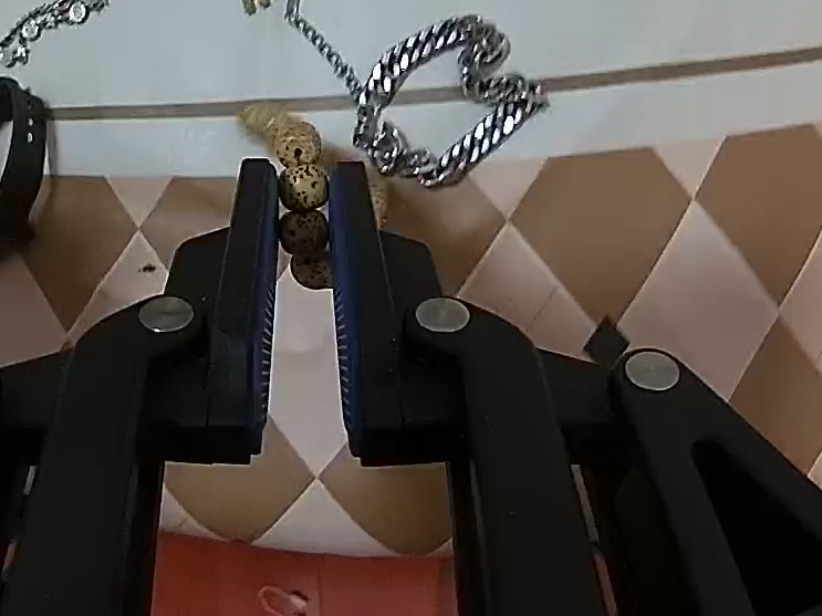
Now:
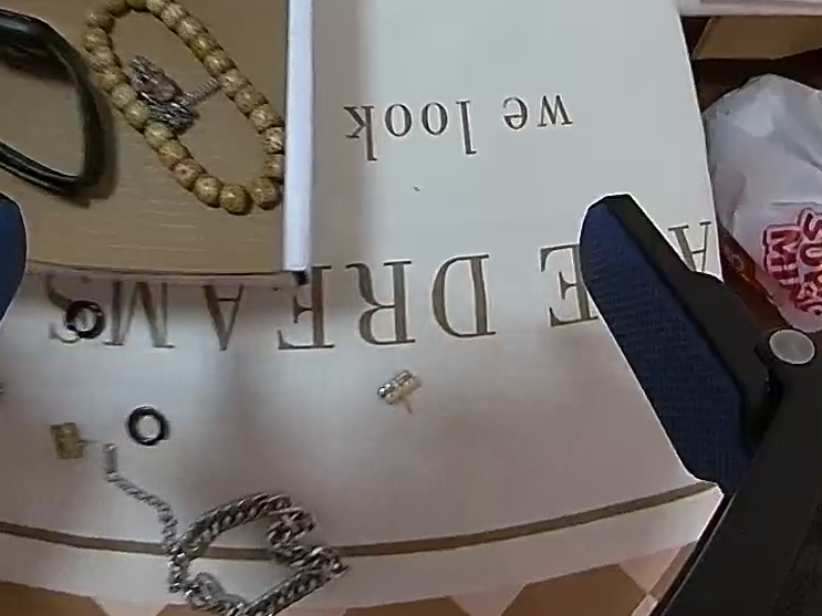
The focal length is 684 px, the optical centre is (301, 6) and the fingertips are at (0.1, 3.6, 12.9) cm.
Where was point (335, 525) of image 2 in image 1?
[526, 56]
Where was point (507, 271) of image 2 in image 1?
out of view
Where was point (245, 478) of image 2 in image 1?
[431, 9]
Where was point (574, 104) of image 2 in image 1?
out of view
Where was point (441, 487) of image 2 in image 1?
[627, 7]
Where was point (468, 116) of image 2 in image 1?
out of view
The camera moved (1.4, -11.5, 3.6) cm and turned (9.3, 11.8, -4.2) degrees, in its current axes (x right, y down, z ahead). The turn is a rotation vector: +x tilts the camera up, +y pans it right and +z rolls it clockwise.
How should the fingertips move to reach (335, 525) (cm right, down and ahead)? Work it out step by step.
In image 1: (526, 56)
Lens distortion: too large to triangulate
Depth by eye ≈ 17.3 cm
Right of the camera ≈ 1.1 cm
Down from the camera ≈ 16.7 cm
Offset = (right, down, depth) - fingertips = (1.1, 16.7, 17.3) - (0.1, 3.6, 12.9) = (1.0, 13.1, 4.4) cm
Between the fingers? no
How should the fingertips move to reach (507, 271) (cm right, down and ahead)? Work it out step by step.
In image 1: out of view, so can't triangulate
Depth by eye ≈ 21.0 cm
Right of the camera ≈ 6.9 cm
Down from the camera ≈ 8.9 cm
Offset = (right, down, depth) - fingertips = (6.9, 8.9, 21.0) - (0.1, 3.6, 12.9) = (6.8, 5.3, 8.1) cm
Between the fingers? no
